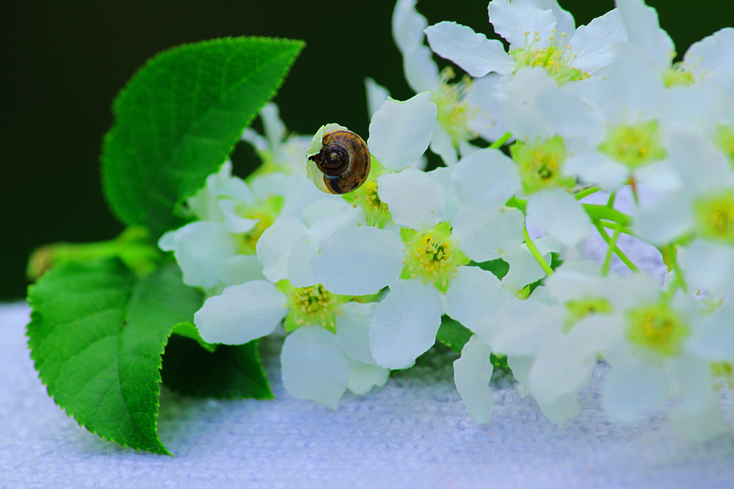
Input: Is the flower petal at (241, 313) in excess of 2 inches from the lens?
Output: yes
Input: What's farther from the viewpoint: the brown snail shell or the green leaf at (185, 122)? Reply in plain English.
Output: Comparing the green leaf at (185, 122) and the brown snail shell, the more distant object is the green leaf.
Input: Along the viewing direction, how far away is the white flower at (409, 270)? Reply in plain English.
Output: In this image, the depth of the white flower at (409, 270) is roughly 3.1 inches.
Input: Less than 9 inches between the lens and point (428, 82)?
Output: yes
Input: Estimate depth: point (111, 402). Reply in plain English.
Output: The distance between the lens and point (111, 402) is 3.3 inches.
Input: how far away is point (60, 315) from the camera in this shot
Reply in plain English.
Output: From the look of it, point (60, 315) is 3.6 inches from the camera.
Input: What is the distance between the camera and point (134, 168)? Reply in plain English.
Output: The camera is separated from point (134, 168) by 3.9 inches.
